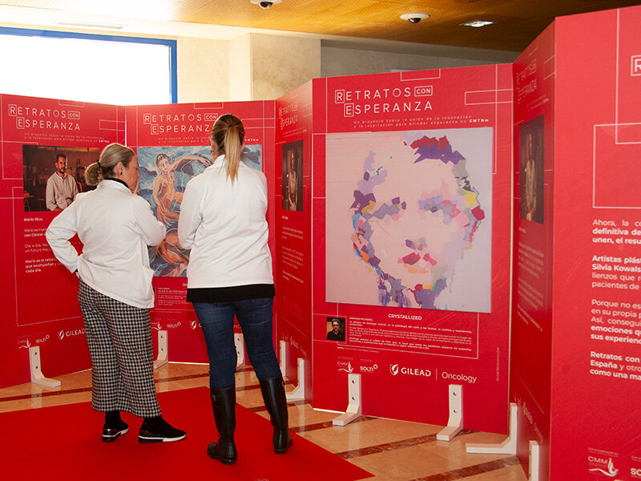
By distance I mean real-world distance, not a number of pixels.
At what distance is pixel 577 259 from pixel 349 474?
4.79ft

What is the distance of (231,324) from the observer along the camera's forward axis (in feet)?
10.4

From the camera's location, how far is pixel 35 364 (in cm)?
482

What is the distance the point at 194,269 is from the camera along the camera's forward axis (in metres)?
3.13

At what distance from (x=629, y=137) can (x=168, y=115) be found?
12.0 ft

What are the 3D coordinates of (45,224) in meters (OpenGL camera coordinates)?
(-2.06, 0.12, -4.88)

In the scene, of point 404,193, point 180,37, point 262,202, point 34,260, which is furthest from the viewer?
point 180,37

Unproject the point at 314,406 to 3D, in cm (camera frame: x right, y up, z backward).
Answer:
(-4, -106, -418)

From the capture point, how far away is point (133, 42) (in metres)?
7.21

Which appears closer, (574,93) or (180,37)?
(574,93)

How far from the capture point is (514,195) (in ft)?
11.6

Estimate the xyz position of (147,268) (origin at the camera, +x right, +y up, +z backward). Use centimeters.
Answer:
(-91, -14, -342)

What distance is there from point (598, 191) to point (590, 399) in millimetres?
826

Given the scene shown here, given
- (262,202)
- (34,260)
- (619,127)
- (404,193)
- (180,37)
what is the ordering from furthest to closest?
(180,37)
(34,260)
(404,193)
(262,202)
(619,127)

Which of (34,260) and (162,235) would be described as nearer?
(162,235)

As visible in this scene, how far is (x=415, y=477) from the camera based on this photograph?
3.12m

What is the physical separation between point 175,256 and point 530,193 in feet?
10.0

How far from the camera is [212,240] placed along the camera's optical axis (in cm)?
308

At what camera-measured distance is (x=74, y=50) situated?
6895 mm

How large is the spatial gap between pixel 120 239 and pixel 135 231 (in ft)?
0.30

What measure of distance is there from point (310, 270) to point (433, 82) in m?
1.38

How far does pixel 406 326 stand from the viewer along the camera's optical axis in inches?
152

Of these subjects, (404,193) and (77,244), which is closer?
(404,193)
